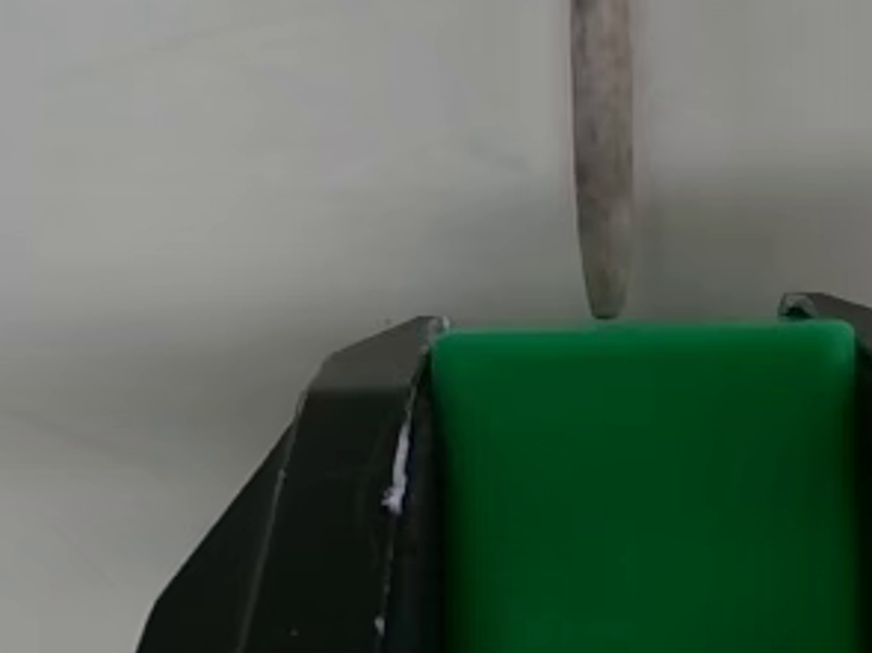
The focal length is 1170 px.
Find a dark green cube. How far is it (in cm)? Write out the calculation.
Position in the image: (651, 551)
Edge pixels: (446, 550), (854, 539)
Size in the image = √((854 - 446)² + (550 - 539)²) = 408 px
Physical size ≈ 2.7 cm
Distance from the camera = focal length · physical size / size in the image = 1170 · 2.7 / 408 = 7.7 cm
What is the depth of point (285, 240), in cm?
10.2
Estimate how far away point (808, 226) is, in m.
0.10
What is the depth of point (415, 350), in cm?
8.5
